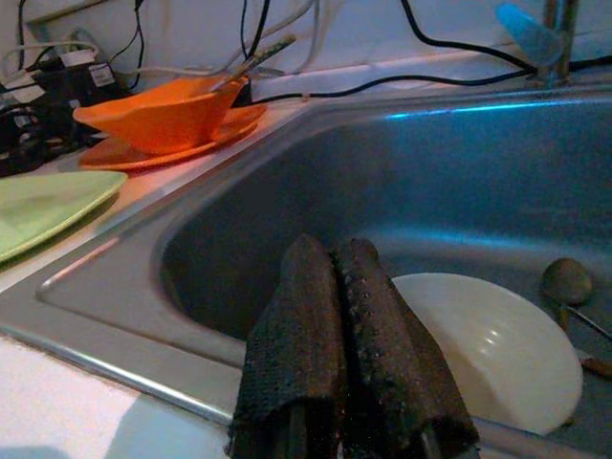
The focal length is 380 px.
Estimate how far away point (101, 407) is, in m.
0.132
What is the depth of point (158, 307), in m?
0.174
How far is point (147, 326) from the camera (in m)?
0.162
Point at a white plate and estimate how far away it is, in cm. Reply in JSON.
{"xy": [493, 344], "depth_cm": 29.7}
